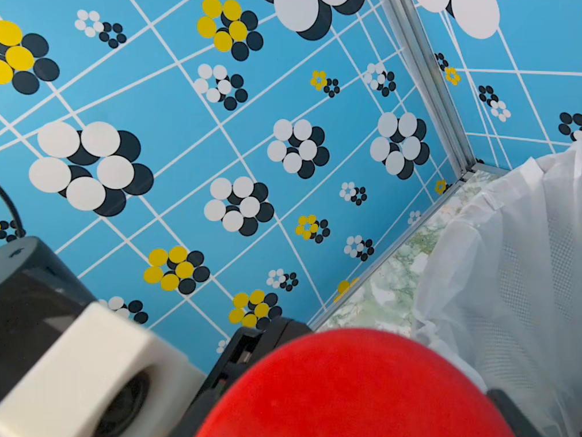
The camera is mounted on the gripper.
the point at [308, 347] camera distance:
7.8 centimetres
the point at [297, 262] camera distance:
75.2 centimetres
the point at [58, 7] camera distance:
52.2 centimetres
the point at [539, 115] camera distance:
57.9 centimetres
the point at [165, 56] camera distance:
57.7 centimetres
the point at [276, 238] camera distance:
72.4 centimetres
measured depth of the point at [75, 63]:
54.7 centimetres
